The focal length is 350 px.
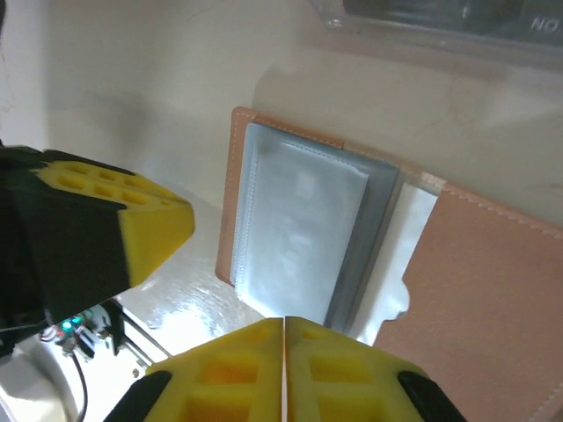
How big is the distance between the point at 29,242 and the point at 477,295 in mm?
157

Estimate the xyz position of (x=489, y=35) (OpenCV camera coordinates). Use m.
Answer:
(0.064, -0.053, 0.104)

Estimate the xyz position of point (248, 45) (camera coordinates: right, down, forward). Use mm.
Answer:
(-14, -75, 156)

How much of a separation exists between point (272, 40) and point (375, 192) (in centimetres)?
8.0

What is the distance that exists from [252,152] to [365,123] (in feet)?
0.171

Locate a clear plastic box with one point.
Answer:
[440, 23]

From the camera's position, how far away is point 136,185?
16.4 cm

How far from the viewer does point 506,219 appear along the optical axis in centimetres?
10.4

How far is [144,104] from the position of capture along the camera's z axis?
0.703 ft

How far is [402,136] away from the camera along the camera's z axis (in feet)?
0.420

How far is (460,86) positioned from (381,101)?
0.089ft

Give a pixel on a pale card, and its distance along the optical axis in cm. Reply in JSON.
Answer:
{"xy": [299, 211], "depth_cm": 14.9}

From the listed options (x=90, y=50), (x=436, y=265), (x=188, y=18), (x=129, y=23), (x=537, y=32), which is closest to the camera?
(x=537, y=32)

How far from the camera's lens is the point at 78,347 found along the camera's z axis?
43.5 cm

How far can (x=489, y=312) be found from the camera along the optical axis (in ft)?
0.370

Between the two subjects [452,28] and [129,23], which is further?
[129,23]

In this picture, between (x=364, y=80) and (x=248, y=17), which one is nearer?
(x=364, y=80)

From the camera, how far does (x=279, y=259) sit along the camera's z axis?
0.164 meters

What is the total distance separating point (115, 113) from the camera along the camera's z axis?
0.236 metres
